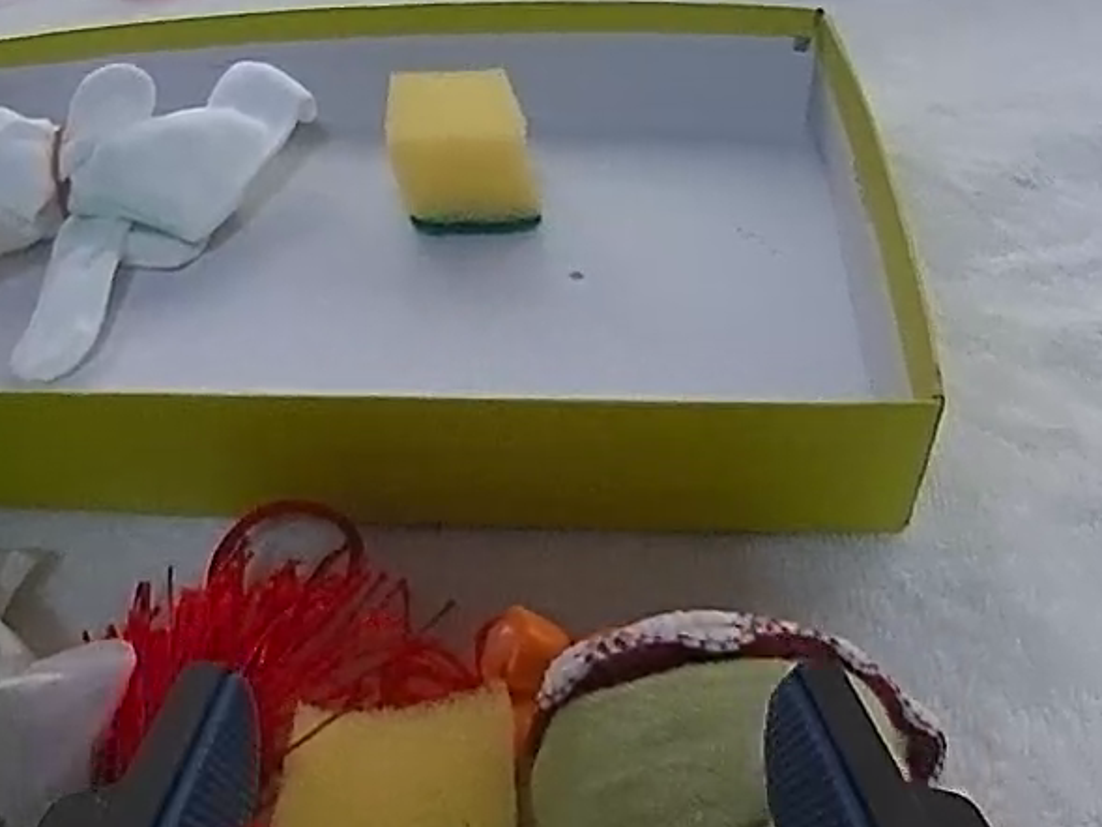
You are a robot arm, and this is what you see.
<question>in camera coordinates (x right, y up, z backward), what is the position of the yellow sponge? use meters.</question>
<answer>-0.008, 0.055, -0.248</answer>
